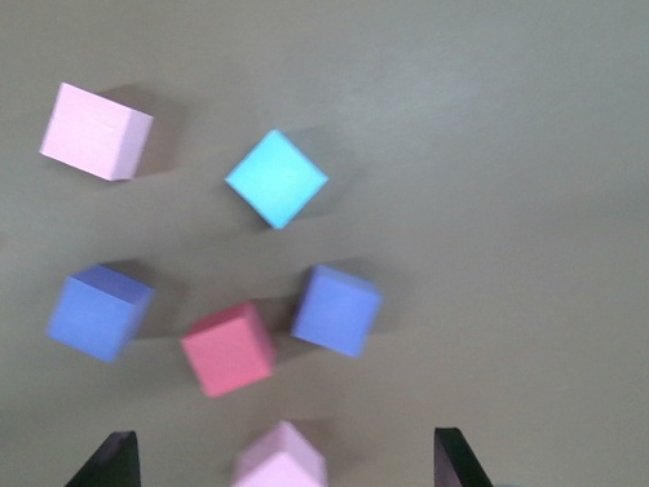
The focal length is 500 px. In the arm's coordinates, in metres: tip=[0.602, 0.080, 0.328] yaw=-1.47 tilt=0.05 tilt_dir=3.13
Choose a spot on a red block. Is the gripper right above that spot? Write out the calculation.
Red block: pixel (229, 348)
Spot straight below the gripper: (306, 263)
Offset right in the picture: about -0.068 m
Offset up in the picture: about -0.065 m
Picture right, in the arm's axes = (cos(yaw), sin(yaw)) = (cos(-1.47), sin(-1.47)) = (0.101, -0.995)
Picture up, in the arm's axes = (-sin(yaw), cos(yaw)) = (0.995, 0.101)
Move = offset right * picture right + offset up * picture up = -0.068 * (0.101, -0.995) + (-0.065) * (0.995, 0.101) = (-0.072, 0.061) m
New position = tip + move = (0.602, 0.080) + (-0.072, 0.061) = (0.530, 0.141) m
Length of the move = sqrt((-0.072)^2 + 0.061^2) = 0.094 m
Lined up (within 0.02 m)? 0.094 >= 0.02, so no
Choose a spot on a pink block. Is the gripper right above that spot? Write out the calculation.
Pink block: pixel (97, 134)
Spot straight below the gripper: (306, 263)
Offset right in the picture: about -0.168 m
Offset up in the picture: about 0.120 m
Picture right, in the arm's axes = (cos(yaw), sin(yaw)) = (cos(-1.47), sin(-1.47)) = (0.101, -0.995)
Picture up, in the arm's axes = (-sin(yaw), cos(yaw)) = (0.995, 0.101)
Move = offset right * picture right + offset up * picture up = -0.168 * (0.101, -0.995) + 0.120 * (0.995, 0.101) = (0.102, 0.179) m
New position = tip + move = (0.602, 0.080) + (0.102, 0.179) = (0.704, 0.259) m
Length of the move = sqrt(0.102^2 + 0.179^2) = 0.206 m
Lined up (within 0.02 m)? 0.206 >= 0.02, so no
